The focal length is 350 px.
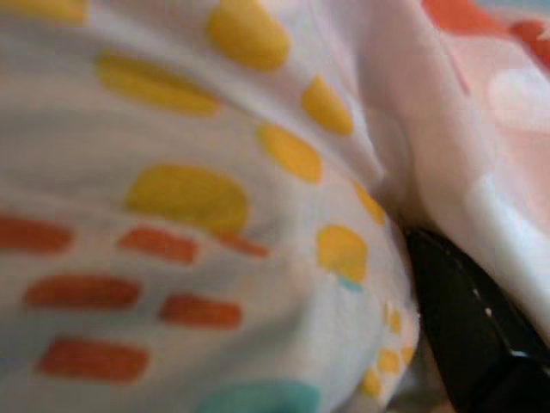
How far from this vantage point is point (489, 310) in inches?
2.73

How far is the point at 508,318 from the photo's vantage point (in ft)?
0.222

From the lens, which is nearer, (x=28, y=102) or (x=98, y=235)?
(x=28, y=102)

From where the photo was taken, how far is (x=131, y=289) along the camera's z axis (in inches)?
2.57

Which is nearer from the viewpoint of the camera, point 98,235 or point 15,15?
point 15,15

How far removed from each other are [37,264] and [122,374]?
0.030m

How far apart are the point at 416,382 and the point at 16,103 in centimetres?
9.6

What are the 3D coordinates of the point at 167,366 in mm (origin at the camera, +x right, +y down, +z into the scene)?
(-32, 46, 99)

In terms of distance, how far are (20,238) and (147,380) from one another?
0.063 meters

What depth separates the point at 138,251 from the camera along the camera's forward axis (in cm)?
6.6

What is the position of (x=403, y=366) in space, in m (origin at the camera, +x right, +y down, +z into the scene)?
(0.025, 0.033, 0.071)

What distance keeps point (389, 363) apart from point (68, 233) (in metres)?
0.063

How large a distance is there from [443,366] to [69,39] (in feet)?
0.319

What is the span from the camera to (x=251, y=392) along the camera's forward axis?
0.198 feet

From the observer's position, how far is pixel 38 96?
0.070m

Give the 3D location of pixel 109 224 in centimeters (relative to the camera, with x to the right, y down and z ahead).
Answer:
(-4.8, 0.6, 10.0)

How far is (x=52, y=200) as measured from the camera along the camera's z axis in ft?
0.188

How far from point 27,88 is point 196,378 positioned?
7.0 cm

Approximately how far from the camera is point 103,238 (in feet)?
0.326

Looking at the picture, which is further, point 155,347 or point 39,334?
point 155,347

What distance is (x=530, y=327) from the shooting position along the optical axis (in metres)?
0.068
